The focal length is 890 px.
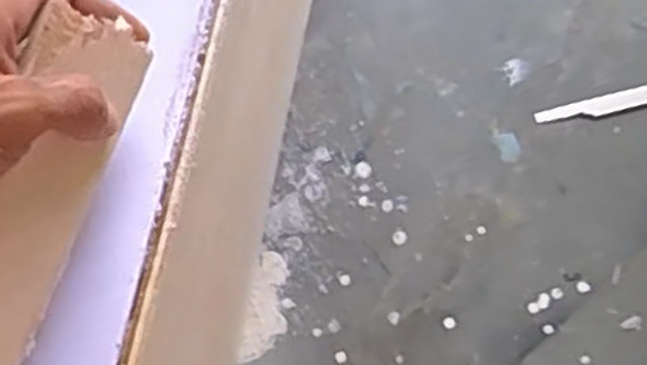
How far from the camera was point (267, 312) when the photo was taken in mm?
1006

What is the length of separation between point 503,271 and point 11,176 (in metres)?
0.755

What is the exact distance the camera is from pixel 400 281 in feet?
3.334

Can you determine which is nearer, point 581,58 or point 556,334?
point 556,334

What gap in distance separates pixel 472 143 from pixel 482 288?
17.6 centimetres

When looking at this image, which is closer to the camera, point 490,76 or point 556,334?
point 556,334

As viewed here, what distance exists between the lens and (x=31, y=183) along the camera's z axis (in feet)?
1.164

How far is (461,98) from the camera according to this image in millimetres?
1089

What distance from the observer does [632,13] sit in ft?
3.741

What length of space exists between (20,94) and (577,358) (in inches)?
32.05

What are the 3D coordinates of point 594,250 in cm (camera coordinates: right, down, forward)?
(31.0, 7.8, 102.9)

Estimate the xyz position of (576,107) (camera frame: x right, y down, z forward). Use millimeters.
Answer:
(307, -91, 1093)

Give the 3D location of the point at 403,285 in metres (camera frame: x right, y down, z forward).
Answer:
(0.091, 0.117, 1.014)

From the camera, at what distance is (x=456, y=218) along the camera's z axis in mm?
1044

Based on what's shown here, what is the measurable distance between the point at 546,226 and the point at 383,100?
0.798ft

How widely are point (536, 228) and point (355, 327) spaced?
241mm

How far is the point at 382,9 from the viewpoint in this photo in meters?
1.126

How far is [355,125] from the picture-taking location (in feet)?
3.531

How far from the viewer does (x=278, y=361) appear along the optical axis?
986 millimetres

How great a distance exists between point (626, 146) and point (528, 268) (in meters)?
0.198
